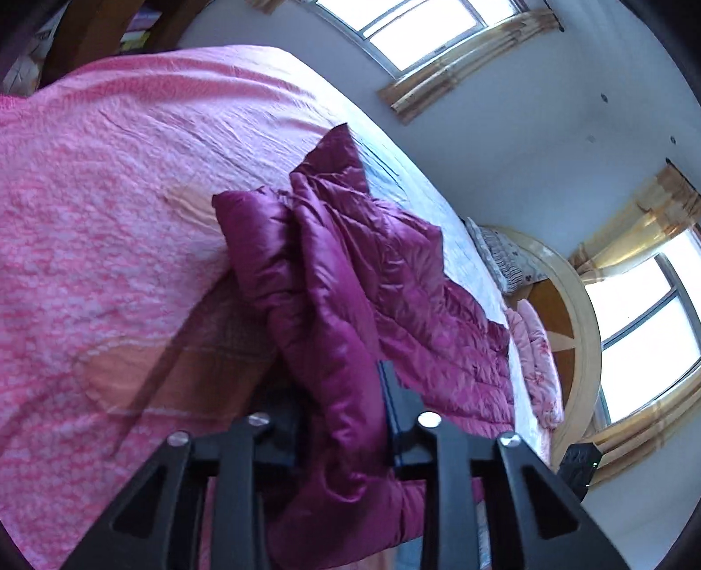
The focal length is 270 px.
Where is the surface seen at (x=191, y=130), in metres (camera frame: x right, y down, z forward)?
(-0.133, -0.134, 0.175)

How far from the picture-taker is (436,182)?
223.3 centimetres

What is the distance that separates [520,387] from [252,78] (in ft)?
3.536

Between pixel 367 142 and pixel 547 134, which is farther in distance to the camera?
pixel 547 134

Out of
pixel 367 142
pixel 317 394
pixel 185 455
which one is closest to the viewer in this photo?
pixel 185 455

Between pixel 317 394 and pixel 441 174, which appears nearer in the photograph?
pixel 317 394

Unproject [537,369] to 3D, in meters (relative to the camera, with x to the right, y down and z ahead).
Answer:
(0.765, 0.327, 0.879)

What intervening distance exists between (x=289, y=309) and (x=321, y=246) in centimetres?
3.0

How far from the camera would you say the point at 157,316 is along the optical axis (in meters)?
0.101

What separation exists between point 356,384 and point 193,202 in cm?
14.3

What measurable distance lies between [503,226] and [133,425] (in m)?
2.312

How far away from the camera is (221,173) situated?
0.179 meters

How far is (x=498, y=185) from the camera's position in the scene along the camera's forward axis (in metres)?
2.097

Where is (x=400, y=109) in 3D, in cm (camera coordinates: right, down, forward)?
(36.8, -128.4, 167.0)

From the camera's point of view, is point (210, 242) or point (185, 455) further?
point (210, 242)

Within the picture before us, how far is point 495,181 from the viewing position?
84.16 inches

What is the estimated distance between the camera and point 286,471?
0.062 metres

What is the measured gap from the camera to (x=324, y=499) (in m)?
0.077

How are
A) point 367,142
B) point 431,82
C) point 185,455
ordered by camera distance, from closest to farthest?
point 185,455
point 367,142
point 431,82

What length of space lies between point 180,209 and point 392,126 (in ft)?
7.051

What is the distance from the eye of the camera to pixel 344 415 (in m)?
0.086

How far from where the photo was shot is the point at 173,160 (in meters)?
0.147

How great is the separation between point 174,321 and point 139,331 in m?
0.019
